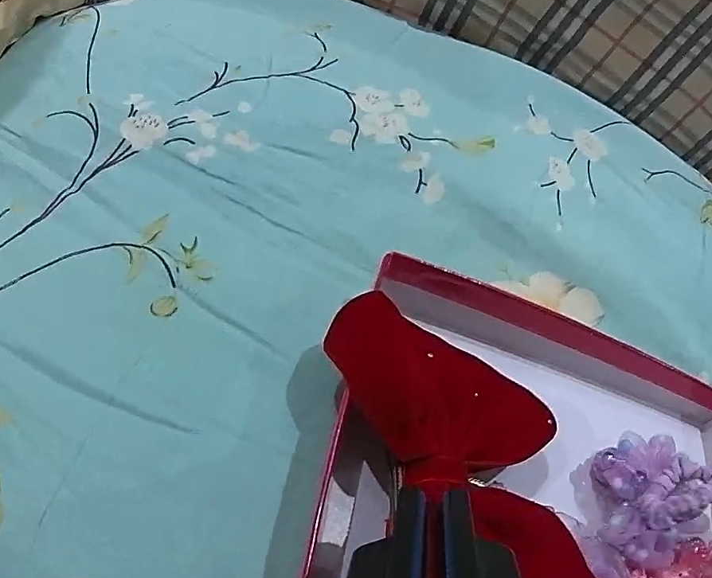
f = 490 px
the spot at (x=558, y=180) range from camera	10.7 in
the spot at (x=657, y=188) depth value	11.3 in
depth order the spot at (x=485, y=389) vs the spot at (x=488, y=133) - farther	the spot at (x=488, y=133)
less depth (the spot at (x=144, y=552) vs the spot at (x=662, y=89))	the spot at (x=144, y=552)
